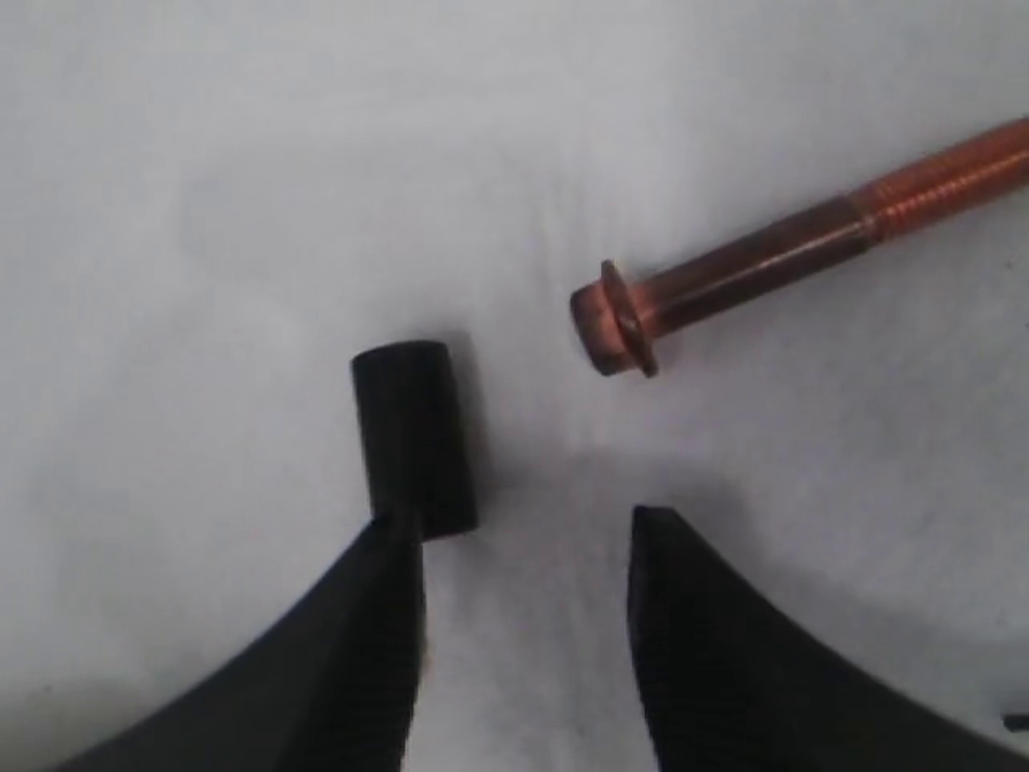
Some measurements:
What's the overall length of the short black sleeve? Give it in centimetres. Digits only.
3.6

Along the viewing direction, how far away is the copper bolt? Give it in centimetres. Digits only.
13.2

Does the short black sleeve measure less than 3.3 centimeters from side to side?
yes

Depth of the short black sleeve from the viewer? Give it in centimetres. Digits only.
14.3

